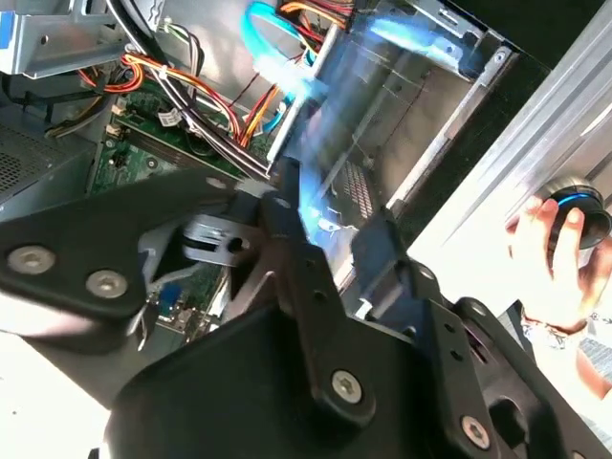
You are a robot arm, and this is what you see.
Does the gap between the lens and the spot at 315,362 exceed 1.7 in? Yes
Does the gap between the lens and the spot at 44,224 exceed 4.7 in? No
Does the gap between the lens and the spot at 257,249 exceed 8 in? No
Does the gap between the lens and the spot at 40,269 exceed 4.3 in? No
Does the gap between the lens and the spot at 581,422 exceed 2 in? Yes
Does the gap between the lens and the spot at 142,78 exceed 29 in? No
